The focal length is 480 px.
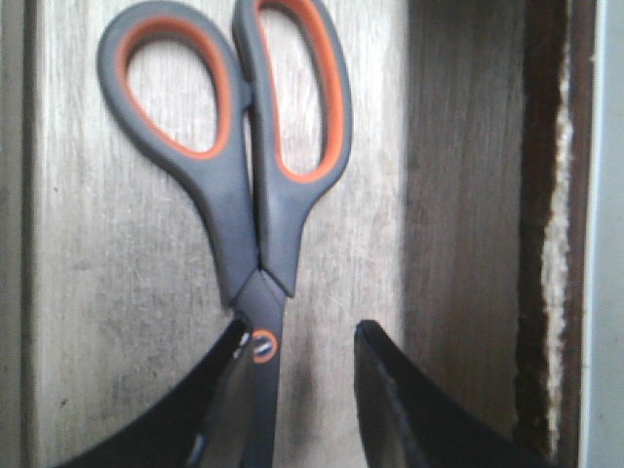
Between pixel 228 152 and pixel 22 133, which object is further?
pixel 228 152

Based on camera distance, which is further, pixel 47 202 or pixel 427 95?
pixel 427 95

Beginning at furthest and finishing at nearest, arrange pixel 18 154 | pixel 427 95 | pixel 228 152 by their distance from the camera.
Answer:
pixel 427 95 > pixel 228 152 > pixel 18 154

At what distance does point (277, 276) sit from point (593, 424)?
102mm

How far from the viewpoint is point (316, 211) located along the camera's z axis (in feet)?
0.593

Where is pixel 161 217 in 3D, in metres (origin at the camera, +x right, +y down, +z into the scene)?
(-0.049, -0.002, 0.161)

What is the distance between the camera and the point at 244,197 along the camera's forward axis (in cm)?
16.8

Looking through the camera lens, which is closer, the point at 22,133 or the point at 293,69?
the point at 22,133

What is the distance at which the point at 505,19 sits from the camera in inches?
8.43

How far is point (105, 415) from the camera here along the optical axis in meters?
0.158

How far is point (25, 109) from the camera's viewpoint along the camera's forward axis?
143 mm

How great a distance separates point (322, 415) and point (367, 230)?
0.074 meters

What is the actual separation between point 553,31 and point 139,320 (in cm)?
14.4

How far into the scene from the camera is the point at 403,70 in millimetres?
196

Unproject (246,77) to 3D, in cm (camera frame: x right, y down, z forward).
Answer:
(-2.2, -5.1, 17.0)

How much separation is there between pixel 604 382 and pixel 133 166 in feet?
0.475

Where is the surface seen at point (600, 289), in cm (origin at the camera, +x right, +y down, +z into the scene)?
(6.6, 1.5, 10.9)

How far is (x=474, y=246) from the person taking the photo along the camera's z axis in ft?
0.707

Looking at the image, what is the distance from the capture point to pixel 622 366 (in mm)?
109

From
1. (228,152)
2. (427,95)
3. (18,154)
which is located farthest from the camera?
(427,95)

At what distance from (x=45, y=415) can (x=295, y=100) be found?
5.24 inches

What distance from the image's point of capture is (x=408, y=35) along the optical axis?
196 millimetres

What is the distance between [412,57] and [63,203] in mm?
142
